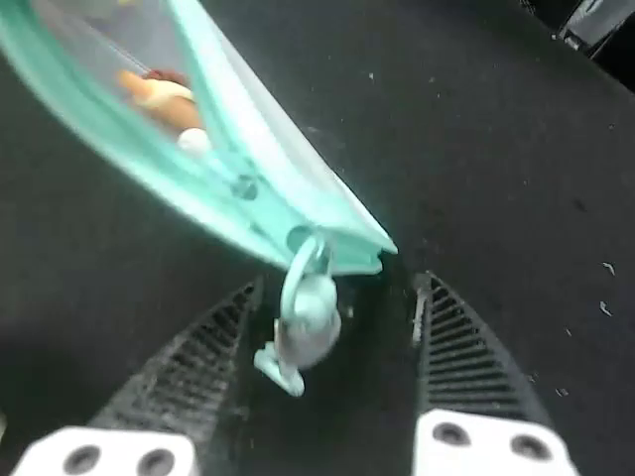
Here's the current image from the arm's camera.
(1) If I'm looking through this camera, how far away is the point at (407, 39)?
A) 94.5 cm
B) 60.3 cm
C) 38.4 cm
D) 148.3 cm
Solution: C
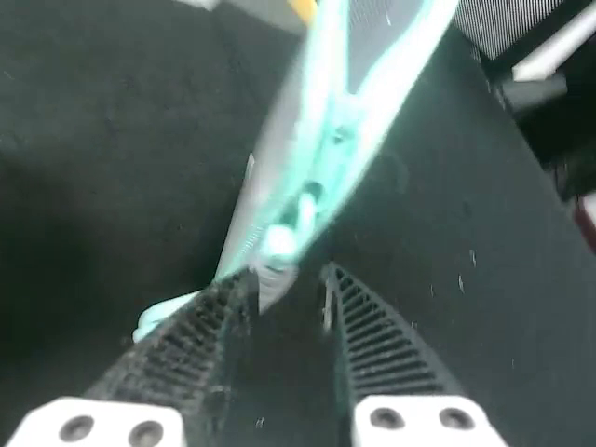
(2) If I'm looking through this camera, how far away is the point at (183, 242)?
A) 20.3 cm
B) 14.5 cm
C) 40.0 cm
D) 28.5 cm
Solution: D
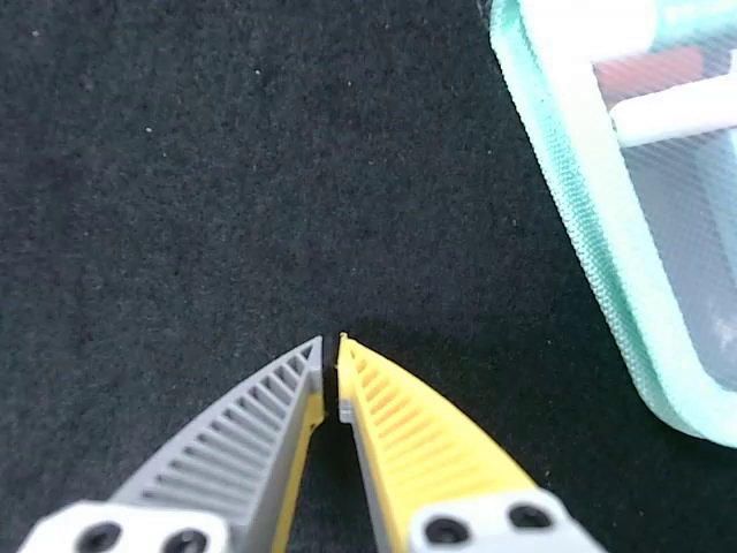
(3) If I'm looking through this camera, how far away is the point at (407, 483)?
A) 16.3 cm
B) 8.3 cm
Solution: B
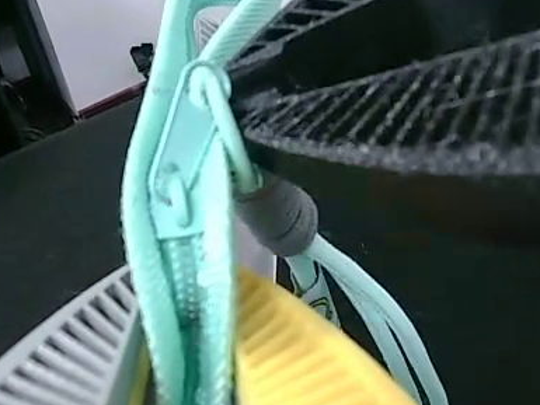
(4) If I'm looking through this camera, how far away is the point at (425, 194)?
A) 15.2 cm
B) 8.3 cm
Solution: B
